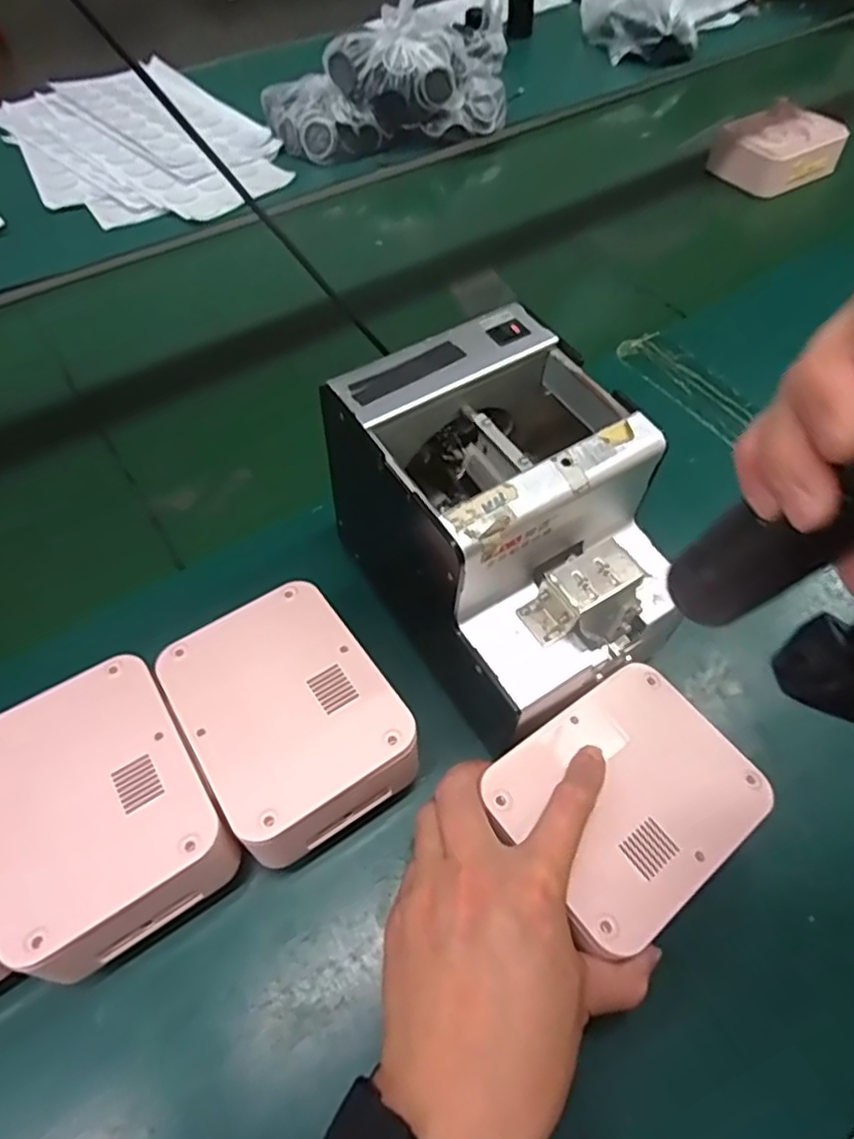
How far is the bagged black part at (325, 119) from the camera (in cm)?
80.8
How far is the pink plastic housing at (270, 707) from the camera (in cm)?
36.8
